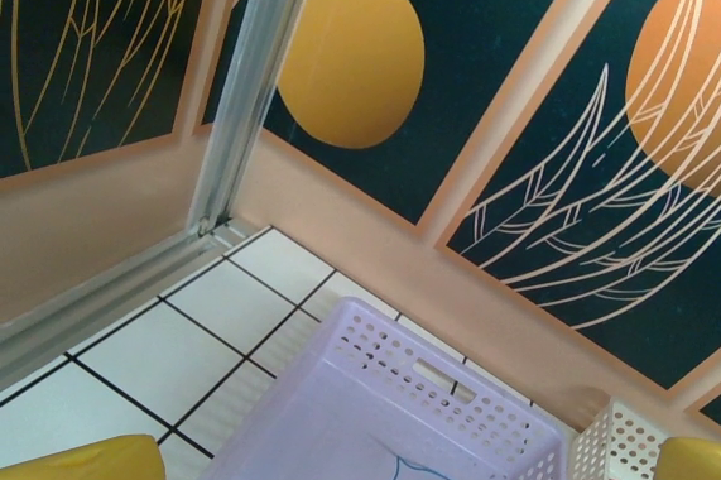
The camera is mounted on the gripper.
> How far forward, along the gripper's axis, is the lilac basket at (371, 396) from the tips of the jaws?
roughly 33.3 centimetres
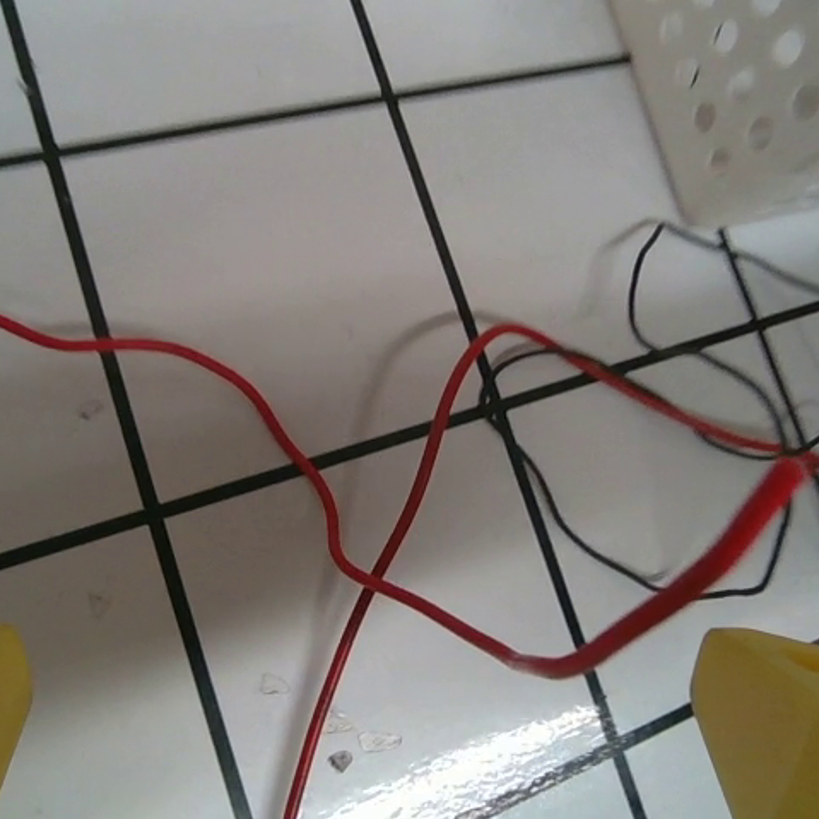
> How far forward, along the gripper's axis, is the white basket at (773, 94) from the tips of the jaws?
roughly 13.0 centimetres
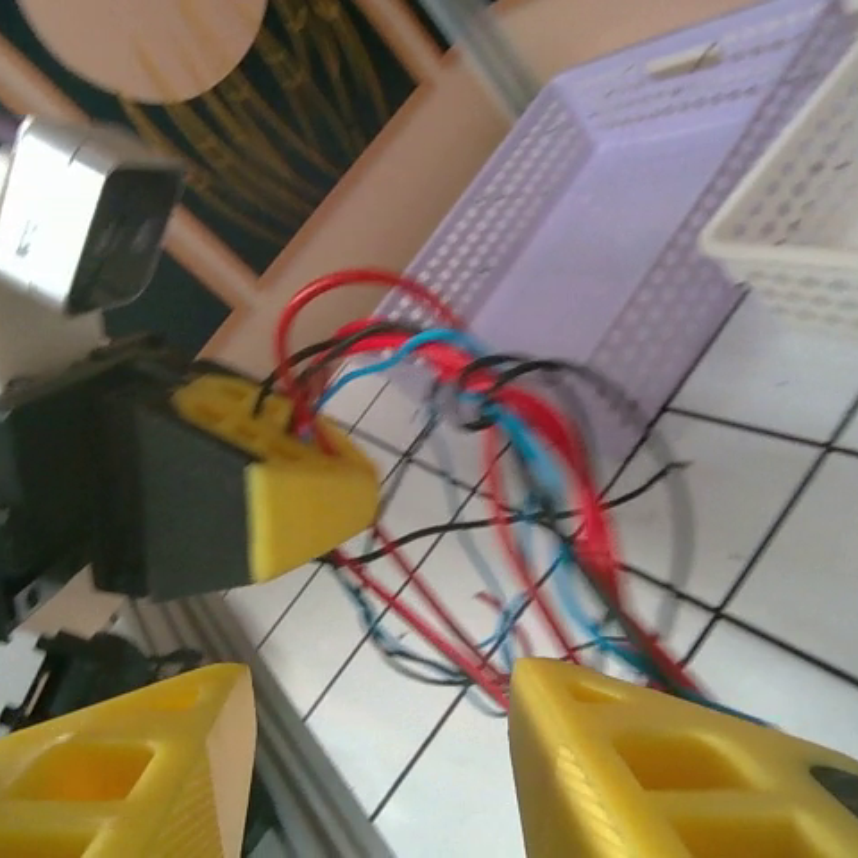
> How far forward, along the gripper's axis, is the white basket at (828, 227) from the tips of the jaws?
roughly 34.7 centimetres
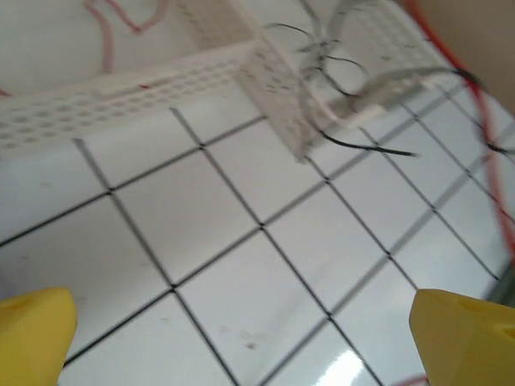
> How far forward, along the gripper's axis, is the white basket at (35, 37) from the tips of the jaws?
roughly 30.1 centimetres
